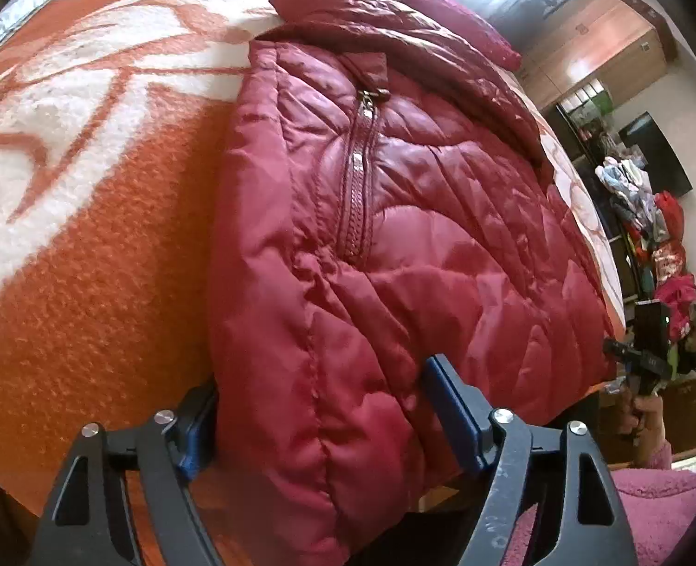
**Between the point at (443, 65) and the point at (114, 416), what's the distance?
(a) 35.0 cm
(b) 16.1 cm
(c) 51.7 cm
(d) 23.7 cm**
(a) 35.0 cm

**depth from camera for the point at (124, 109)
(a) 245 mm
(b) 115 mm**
(b) 115 mm

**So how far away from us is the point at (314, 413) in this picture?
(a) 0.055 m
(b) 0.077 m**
(b) 0.077 m

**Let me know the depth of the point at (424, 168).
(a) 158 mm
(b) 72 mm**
(a) 158 mm

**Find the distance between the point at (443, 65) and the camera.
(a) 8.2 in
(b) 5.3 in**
(a) 8.2 in

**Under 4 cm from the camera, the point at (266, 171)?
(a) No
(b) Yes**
(a) No

